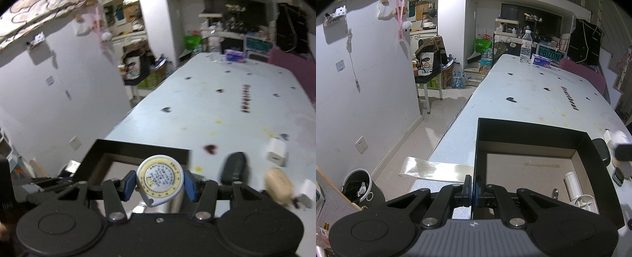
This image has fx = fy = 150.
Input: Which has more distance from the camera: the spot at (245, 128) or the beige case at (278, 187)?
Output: the spot at (245, 128)
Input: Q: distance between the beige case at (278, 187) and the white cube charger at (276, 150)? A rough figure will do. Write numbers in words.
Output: four inches
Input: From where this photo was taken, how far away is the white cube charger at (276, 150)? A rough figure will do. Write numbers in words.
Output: ten inches
